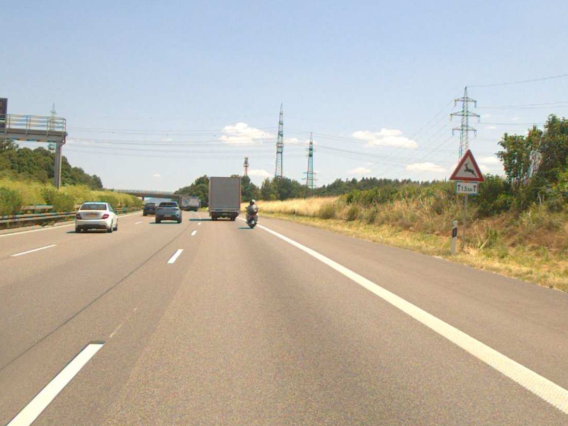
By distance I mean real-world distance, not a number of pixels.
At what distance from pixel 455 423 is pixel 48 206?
4721 cm

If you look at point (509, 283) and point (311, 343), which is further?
point (509, 283)

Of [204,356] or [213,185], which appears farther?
[213,185]

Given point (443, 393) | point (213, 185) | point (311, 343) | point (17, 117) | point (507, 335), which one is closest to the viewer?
point (443, 393)

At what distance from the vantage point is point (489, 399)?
6.64 meters

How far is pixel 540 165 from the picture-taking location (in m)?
33.2

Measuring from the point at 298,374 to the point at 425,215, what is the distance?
3323cm

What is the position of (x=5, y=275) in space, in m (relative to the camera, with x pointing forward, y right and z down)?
(17.08, -5.74, 1.22)

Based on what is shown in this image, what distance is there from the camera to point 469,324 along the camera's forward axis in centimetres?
1062

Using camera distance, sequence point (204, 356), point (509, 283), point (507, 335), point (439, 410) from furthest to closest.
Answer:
point (509, 283), point (507, 335), point (204, 356), point (439, 410)

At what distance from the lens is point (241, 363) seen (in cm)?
793

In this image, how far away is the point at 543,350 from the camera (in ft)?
29.3

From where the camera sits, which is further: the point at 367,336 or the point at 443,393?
the point at 367,336

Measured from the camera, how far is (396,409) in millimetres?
6214

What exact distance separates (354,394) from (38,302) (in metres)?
6.84

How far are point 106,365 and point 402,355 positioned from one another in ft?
9.69

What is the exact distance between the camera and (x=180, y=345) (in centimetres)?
891

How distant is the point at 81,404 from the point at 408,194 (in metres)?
46.3

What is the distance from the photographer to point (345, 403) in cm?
642

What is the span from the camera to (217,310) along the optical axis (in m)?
11.7

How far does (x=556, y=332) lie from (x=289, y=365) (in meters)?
3.95

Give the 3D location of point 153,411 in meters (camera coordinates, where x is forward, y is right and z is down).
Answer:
(6.08, -0.95, 1.37)

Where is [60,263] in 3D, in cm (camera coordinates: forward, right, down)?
(2018, -544, 116)
